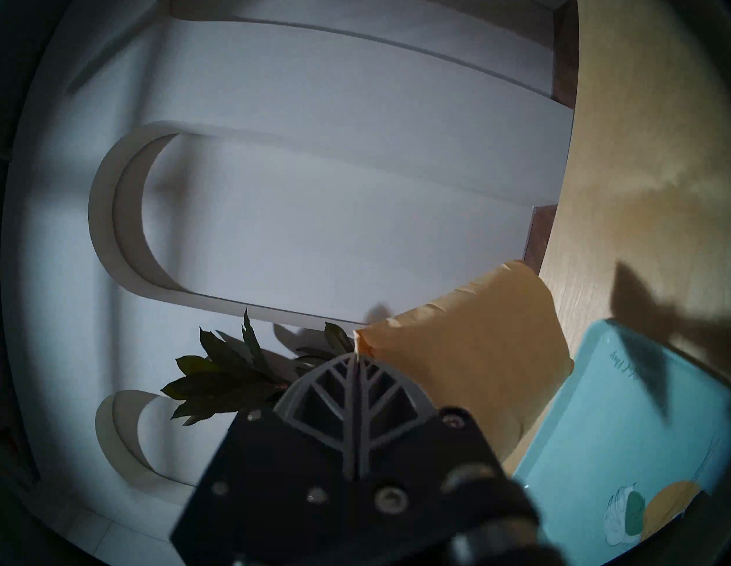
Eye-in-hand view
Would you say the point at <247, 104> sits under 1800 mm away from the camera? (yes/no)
Yes.
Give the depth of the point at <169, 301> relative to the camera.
1214 mm.
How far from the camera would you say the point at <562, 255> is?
320 mm.
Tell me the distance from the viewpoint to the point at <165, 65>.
1013 mm.
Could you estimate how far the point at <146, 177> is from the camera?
1257 mm.
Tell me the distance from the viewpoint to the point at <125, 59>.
975 mm.
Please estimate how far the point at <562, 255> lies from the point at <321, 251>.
1179 mm.
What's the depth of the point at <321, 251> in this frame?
1401 mm.
